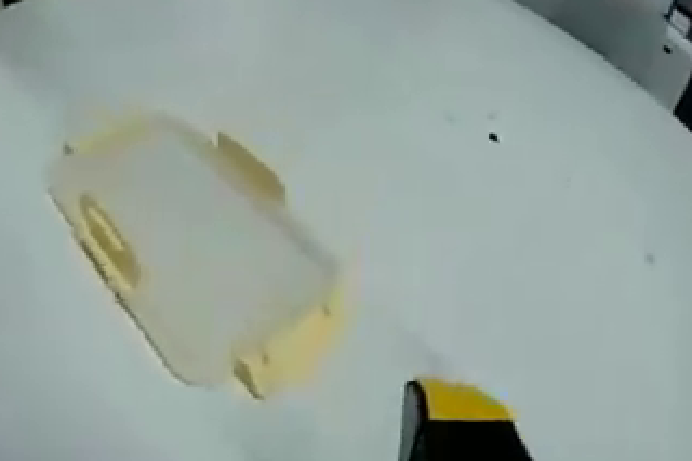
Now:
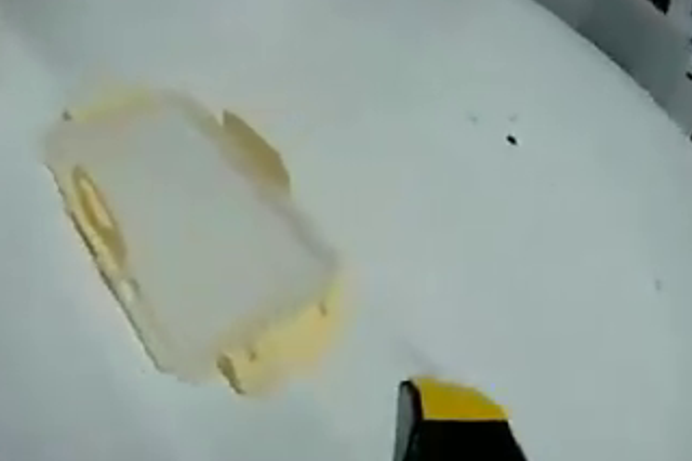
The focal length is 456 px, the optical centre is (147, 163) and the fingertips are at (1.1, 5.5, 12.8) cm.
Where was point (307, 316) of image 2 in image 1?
[311, 319]
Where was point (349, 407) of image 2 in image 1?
[360, 404]
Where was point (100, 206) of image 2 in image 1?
[111, 232]
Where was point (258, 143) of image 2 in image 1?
[253, 163]
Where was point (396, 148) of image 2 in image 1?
[384, 155]
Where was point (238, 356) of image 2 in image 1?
[254, 361]
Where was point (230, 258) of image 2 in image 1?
[236, 271]
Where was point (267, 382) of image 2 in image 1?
[278, 383]
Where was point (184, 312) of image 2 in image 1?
[198, 325]
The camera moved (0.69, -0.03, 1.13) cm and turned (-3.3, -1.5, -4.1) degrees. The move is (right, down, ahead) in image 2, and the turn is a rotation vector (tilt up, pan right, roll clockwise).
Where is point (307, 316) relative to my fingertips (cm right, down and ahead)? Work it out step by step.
Same point in image 1: (311, 319)
Lens distortion: too large to triangulate
Estimated depth ≈ 20.2 cm
Right of the camera ≈ 7.7 cm
Down from the camera ≈ 7.4 cm
Offset = (right, down, depth) − fingertips = (7.7, 7.4, 20.2) − (1.1, 5.5, 12.8) = (6.6, 1.9, 7.4) cm
Between the fingers? no
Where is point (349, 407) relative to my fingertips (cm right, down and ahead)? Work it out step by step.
Same point in image 1: (360, 404)
Lens distortion: too large to triangulate
Estimated depth ≈ 17.1 cm
Right of the camera ≈ 9.2 cm
Down from the camera ≈ 11.1 cm
Offset = (right, down, depth) − fingertips = (9.2, 11.1, 17.1) − (1.1, 5.5, 12.8) = (8.1, 5.6, 4.3) cm
Between the fingers? no
